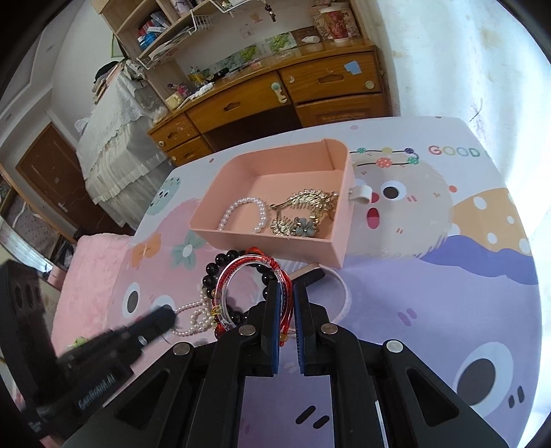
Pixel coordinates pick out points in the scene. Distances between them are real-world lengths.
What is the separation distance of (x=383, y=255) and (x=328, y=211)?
7.4 cm

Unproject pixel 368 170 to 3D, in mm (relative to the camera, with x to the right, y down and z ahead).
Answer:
(103, -82, 238)

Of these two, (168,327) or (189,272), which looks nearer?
(168,327)

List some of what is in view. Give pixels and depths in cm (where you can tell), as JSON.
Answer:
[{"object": "wooden dresser", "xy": [276, 93], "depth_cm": 66.4}, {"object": "pearl bracelet", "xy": [246, 215]}, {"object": "cartoon-printed table", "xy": [430, 293], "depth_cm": 14.2}, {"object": "white band", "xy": [339, 289]}, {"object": "tray", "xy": [276, 207], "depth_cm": 25.2}, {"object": "gold leaf brooch", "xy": [303, 214]}]

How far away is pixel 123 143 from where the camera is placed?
93.3 cm

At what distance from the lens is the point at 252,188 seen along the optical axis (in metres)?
0.301

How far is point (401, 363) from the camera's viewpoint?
1.95 inches

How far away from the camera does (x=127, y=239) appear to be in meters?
0.699

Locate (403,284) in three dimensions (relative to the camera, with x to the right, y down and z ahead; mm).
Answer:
(101, 40, 157)

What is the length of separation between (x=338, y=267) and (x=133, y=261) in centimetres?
39.5

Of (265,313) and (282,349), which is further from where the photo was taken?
(282,349)

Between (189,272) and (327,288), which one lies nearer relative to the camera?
(327,288)

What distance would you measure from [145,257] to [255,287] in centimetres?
26.3

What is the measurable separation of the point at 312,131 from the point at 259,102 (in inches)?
21.22

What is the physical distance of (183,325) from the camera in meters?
0.221

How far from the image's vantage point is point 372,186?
0.730 feet

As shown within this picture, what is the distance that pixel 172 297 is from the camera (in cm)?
25.3

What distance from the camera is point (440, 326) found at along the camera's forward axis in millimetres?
125
